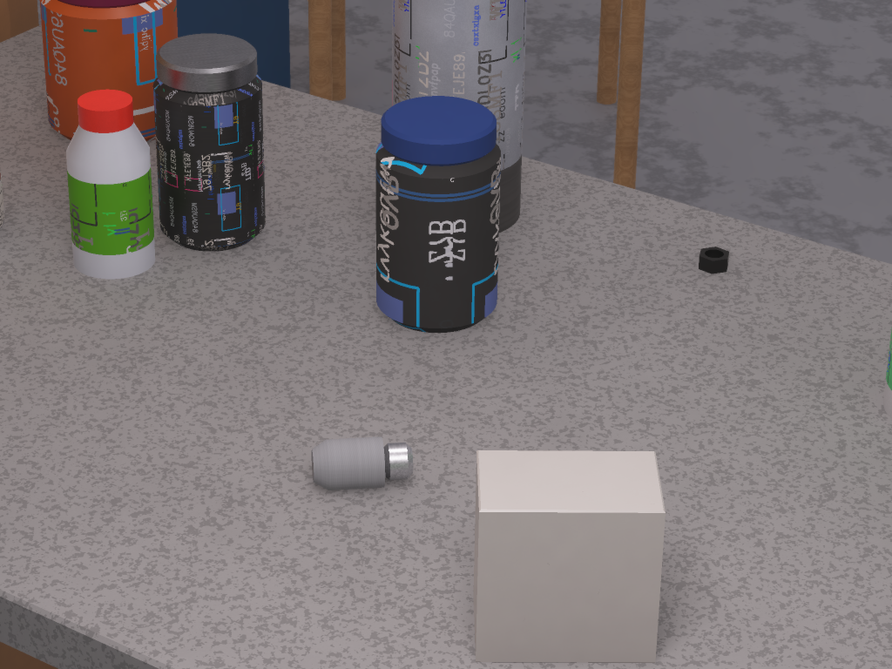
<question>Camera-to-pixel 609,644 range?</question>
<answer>3.4 feet.</answer>
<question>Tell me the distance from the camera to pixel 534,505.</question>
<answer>3.3 feet.</answer>
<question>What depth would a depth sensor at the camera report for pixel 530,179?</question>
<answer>4.8 feet.</answer>
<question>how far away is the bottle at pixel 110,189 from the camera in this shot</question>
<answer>4.3 feet.</answer>
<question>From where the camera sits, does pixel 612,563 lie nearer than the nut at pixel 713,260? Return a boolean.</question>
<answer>True</answer>
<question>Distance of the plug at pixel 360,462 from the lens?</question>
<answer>3.8 feet.</answer>
